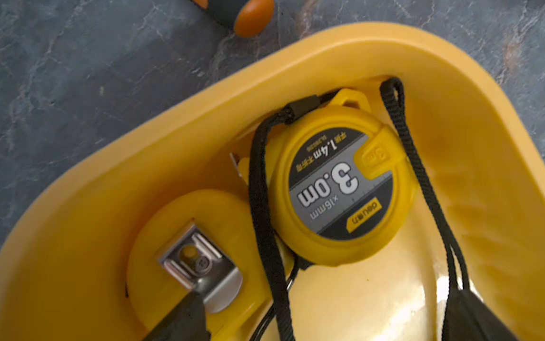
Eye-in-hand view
The estimated depth of pixel 393,269 from the camera is 0.15 meters.
The camera sees the tape measure at pixel 340,184 at a depth of 0.12 meters.
The z-distance from the camera to pixel 460,172 is 0.13 meters.
The camera sees the storage box at pixel 520,172 at a depth of 0.09 meters.
The distance from the tape measure at pixel 340,184 to the storage box at pixel 520,172 is 0.06 meters.
